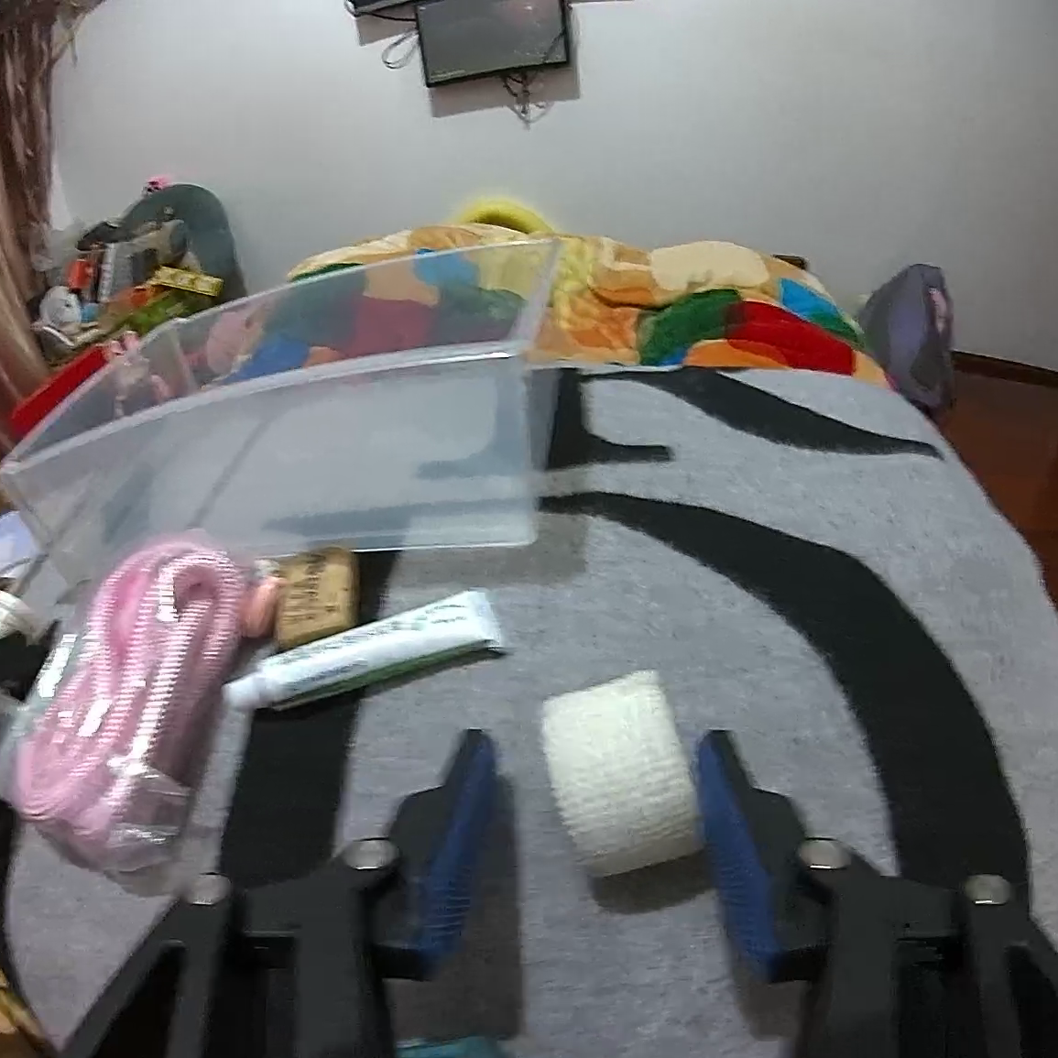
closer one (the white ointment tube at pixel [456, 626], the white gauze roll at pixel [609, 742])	white gauze roll
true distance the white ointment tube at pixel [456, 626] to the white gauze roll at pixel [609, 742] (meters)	0.07
